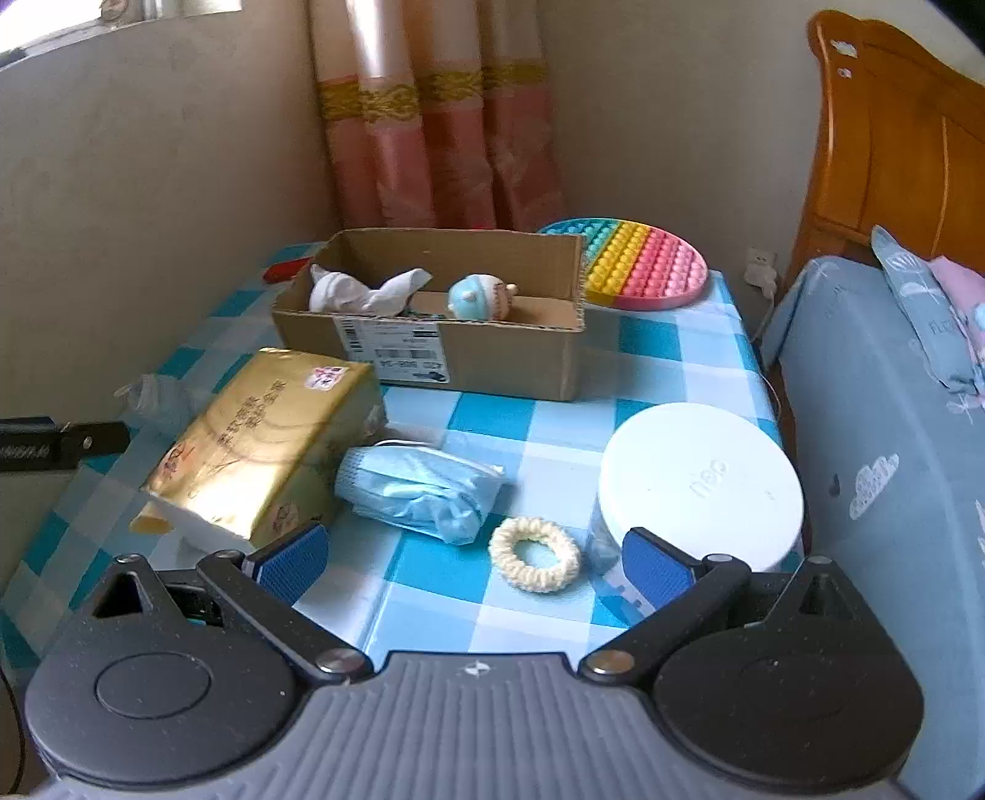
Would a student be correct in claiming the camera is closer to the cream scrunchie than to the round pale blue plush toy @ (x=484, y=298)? Yes.
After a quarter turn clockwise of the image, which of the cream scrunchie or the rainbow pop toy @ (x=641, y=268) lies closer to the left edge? The cream scrunchie.
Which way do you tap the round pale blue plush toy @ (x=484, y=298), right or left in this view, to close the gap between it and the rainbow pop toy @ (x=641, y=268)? Right.
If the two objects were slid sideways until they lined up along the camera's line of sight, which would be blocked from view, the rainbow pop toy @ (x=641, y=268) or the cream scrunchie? The rainbow pop toy.
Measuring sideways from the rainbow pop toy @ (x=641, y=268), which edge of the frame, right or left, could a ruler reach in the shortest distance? Right.
